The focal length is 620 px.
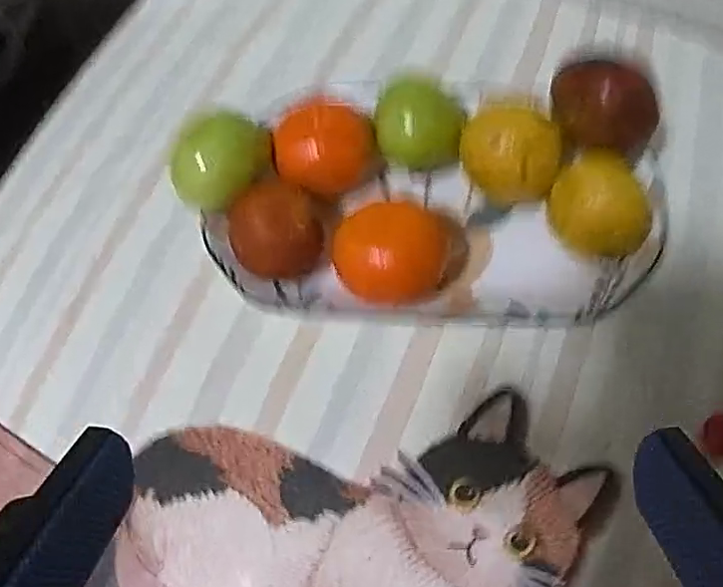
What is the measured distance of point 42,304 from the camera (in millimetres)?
399

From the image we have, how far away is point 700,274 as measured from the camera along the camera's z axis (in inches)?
13.66

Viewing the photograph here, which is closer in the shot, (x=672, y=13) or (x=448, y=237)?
(x=448, y=237)

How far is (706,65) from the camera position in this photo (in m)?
0.414

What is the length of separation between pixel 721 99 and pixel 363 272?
0.320 metres

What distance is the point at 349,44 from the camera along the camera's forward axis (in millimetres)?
462

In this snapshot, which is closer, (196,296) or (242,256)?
(242,256)

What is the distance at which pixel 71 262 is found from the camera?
0.409 meters

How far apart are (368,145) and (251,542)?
0.794ft

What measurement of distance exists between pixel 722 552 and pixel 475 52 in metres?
0.435

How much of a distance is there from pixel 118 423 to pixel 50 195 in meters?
0.201

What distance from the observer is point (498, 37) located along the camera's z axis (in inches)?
17.61

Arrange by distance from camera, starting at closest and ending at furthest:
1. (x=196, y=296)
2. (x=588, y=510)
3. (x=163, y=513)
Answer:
(x=588, y=510) → (x=163, y=513) → (x=196, y=296)

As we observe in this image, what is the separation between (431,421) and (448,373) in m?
0.030

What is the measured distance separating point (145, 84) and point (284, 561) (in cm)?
38.7

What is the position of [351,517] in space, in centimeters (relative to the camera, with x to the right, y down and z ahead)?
(-0.6, 12.2, 31.9)

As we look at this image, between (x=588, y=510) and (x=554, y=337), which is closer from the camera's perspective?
(x=588, y=510)

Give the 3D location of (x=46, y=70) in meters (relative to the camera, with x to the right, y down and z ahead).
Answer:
(-0.303, -0.208, 0.502)

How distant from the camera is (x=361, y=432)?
33.8 centimetres

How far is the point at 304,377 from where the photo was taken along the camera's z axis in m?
0.355

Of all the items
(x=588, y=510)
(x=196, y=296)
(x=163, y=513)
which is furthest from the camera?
(x=196, y=296)

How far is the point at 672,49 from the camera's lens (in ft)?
1.390

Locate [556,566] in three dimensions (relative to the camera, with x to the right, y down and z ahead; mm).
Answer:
(102, 147, 292)
